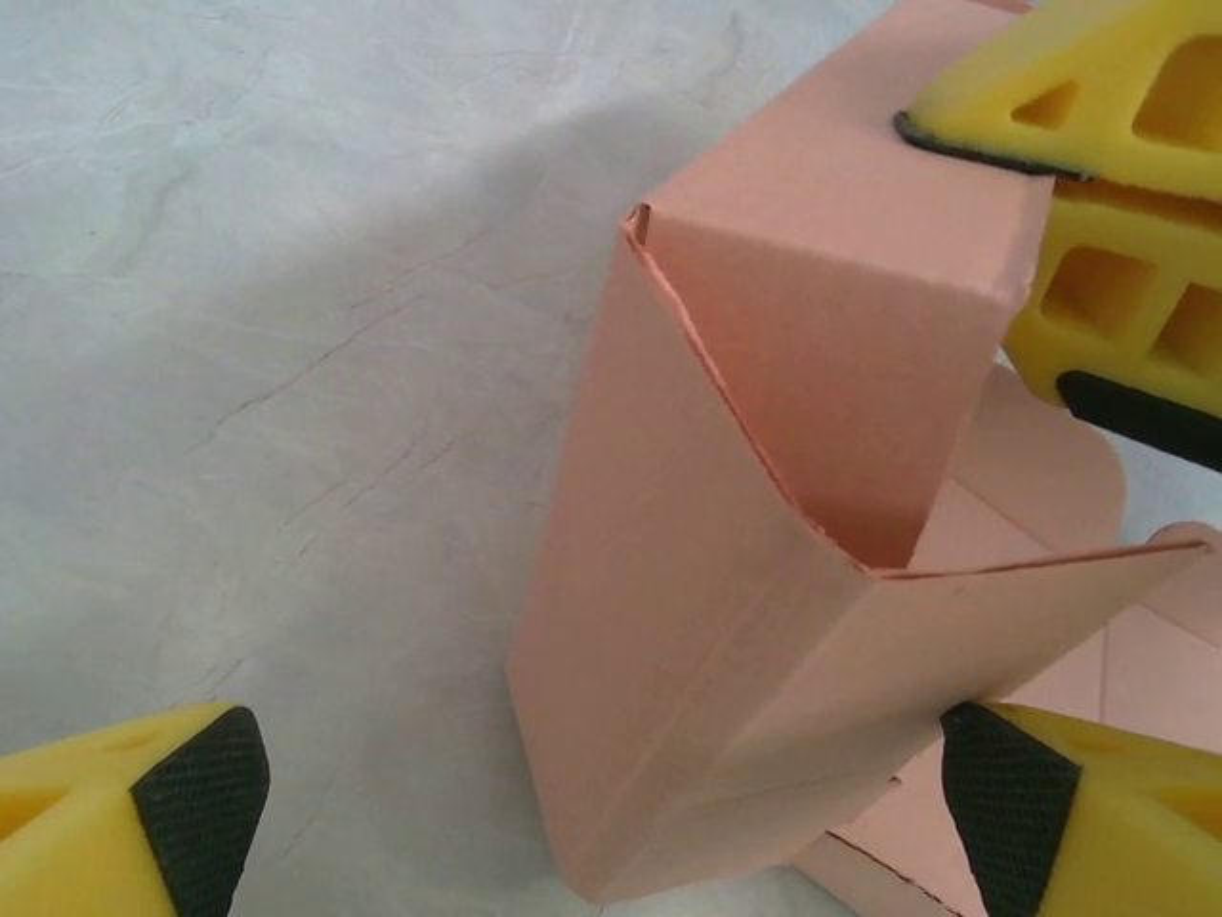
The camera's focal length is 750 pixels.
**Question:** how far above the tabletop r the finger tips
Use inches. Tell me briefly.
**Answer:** The tips are 2.4 inches up.

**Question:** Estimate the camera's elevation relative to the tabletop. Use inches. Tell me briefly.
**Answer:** It's 6.0 inches up.

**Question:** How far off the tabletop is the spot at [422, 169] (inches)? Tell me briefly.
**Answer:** Its height is 0.0 inches.

